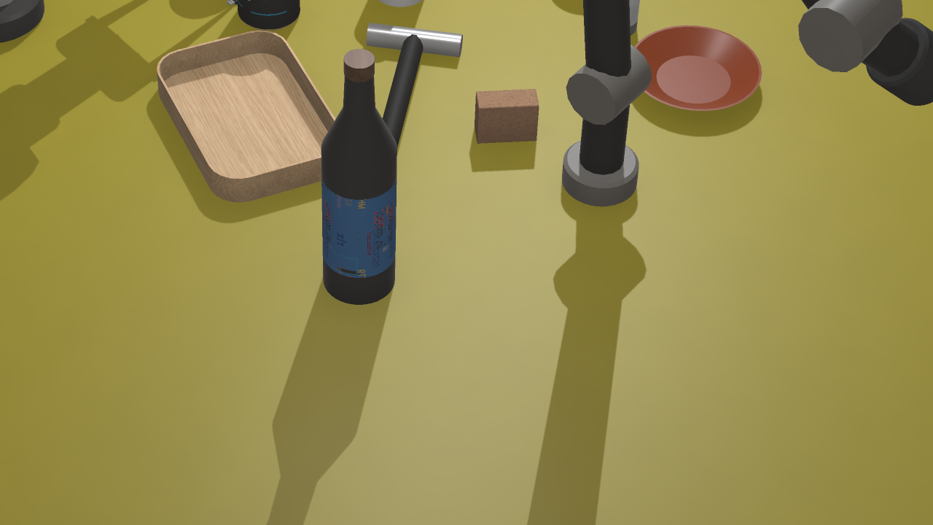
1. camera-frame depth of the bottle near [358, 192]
7.6 feet
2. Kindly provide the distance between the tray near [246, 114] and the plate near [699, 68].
1.7 feet
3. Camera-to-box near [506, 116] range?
8.5 feet
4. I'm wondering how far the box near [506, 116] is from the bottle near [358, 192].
1.1 feet
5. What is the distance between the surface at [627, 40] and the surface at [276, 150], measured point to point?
1.4 feet
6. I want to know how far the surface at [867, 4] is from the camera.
6.5 feet
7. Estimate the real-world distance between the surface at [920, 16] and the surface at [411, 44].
2.0 feet
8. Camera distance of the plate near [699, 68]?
8.9 feet
